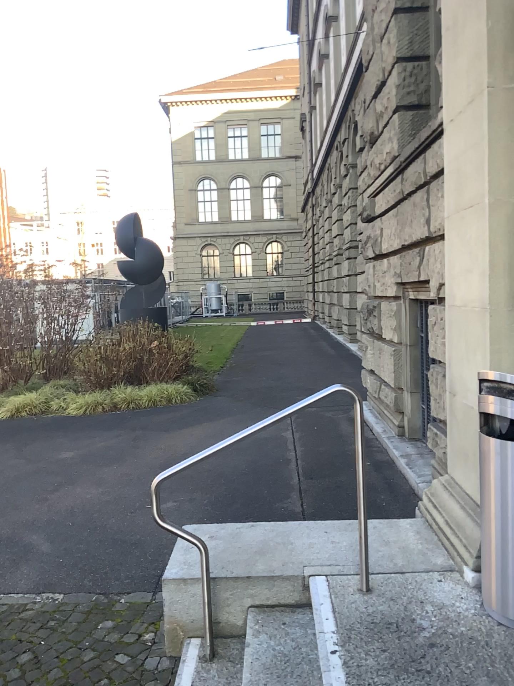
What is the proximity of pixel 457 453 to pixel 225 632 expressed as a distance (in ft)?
4.93

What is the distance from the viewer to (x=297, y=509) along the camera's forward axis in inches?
182

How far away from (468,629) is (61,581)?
99.8 inches

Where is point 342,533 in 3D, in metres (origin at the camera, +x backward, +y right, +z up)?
(-3.16, 0.48, -1.10)

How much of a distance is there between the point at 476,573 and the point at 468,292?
1359 mm

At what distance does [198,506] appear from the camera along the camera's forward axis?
4898 millimetres

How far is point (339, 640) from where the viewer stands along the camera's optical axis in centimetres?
230

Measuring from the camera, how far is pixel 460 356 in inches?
118

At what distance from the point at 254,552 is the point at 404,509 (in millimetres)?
1952

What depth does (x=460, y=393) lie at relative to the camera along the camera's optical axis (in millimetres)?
2998

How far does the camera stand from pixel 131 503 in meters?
4.89

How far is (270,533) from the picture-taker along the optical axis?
3.20 meters

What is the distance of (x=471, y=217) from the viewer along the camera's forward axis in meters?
2.82

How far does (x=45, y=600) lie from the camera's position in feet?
11.2

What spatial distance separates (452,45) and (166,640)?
354 cm

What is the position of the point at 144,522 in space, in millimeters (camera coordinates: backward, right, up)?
(-4500, -882, -1482)

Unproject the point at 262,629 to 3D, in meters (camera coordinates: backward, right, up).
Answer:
(-2.59, 0.03, -1.34)
